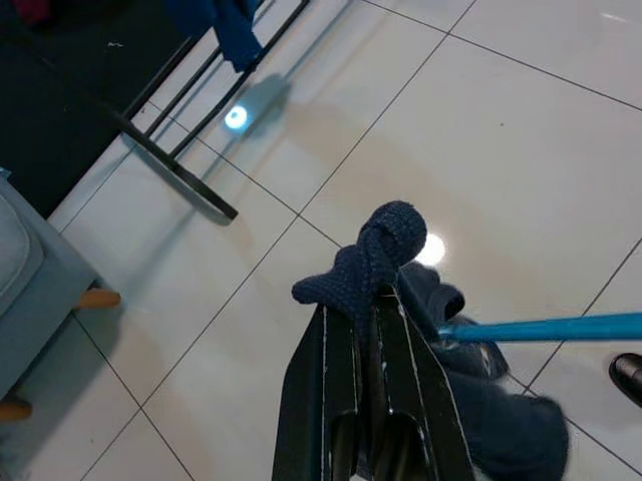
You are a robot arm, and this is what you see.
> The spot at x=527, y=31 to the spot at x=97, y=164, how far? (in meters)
~1.206 m
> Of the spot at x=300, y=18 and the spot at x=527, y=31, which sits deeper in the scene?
The spot at x=300, y=18
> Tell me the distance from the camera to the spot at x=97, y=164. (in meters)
~1.219 m
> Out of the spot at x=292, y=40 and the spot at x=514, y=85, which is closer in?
The spot at x=514, y=85
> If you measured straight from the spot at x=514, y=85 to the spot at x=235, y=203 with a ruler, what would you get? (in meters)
~0.696 m
